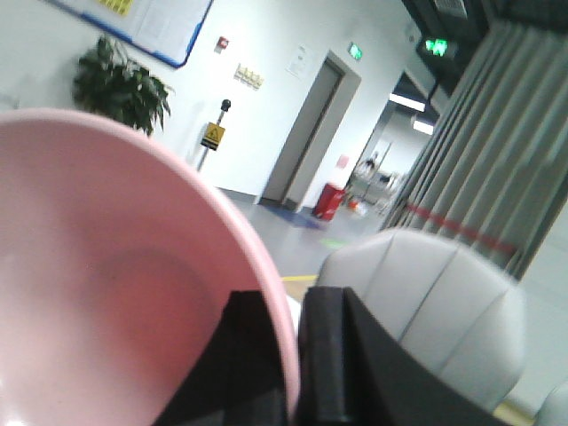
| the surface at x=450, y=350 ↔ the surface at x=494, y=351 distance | 11.1cm |
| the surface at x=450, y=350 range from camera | 100.1cm |
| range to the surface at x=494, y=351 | 91.0cm |
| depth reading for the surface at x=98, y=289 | 15.6cm |
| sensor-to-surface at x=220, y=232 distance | 13.4cm |
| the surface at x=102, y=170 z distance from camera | 12.6cm |
